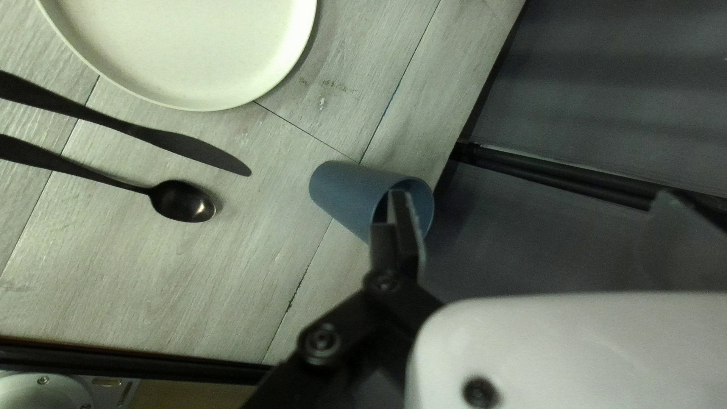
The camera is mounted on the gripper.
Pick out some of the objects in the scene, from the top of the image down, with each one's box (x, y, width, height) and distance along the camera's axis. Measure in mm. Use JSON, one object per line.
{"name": "white plate", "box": [36, 0, 280, 111], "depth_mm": 406}
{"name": "black knife", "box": [0, 70, 251, 106], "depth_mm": 358}
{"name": "black spoon", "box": [0, 134, 215, 88], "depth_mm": 423}

